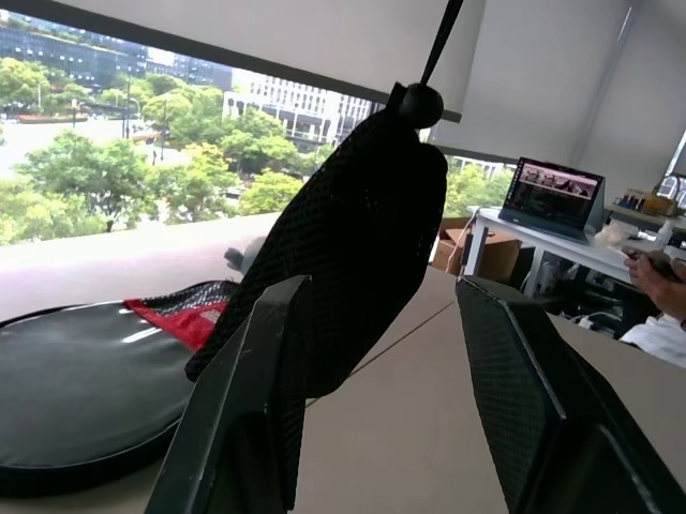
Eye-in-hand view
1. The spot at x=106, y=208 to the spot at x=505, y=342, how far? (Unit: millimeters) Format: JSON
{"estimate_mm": 882}
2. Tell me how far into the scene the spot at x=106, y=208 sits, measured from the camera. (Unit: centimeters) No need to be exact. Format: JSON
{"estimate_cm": 80}
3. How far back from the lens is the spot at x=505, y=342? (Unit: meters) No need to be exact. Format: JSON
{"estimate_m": 0.07}
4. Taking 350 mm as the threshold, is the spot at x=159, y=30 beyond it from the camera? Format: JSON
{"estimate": true}
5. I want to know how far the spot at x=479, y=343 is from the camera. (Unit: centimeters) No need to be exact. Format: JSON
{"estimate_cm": 9}
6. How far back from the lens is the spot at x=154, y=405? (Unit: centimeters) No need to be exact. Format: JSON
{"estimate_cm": 27}
